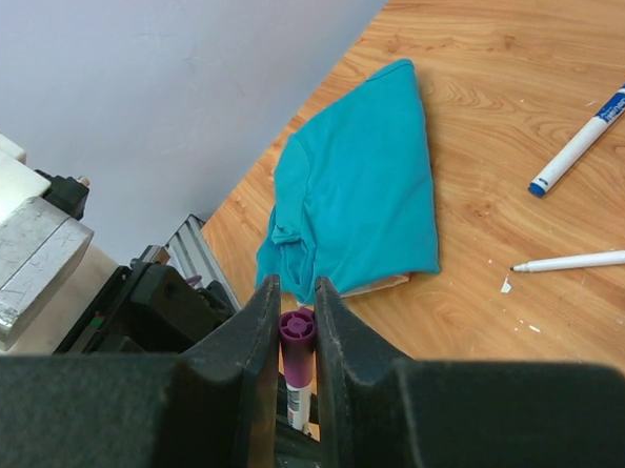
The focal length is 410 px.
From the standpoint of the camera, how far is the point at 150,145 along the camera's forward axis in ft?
2.230

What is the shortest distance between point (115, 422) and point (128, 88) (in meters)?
0.694

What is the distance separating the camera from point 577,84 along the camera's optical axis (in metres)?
0.398

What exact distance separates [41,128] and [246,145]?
0.327 metres

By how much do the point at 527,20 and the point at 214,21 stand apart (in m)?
0.443

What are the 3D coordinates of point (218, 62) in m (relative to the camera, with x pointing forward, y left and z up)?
(0.666, 0.155, 0.283)

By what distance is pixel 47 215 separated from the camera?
0.429 feet

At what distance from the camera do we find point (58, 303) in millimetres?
159

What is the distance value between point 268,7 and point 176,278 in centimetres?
61.8

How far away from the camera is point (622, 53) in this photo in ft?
1.260

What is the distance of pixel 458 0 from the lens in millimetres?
574

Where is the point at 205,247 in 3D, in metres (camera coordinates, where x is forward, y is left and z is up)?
(0.689, 0.181, -0.023)

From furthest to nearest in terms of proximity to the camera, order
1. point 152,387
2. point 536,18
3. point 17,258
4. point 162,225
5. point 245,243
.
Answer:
point 162,225
point 245,243
point 536,18
point 17,258
point 152,387

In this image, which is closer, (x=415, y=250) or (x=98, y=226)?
(x=415, y=250)

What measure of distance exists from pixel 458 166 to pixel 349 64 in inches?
12.85

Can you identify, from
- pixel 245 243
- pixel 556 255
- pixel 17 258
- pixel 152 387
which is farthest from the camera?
pixel 245 243

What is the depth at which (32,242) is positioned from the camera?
12.5 centimetres

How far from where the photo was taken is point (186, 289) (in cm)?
18.7

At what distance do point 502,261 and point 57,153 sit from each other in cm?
63.4

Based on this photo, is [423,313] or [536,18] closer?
[423,313]

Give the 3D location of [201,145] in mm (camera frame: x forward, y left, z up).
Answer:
(720, 197, 157)

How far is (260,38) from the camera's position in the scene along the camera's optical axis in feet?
2.227

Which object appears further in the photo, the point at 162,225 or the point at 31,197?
the point at 162,225
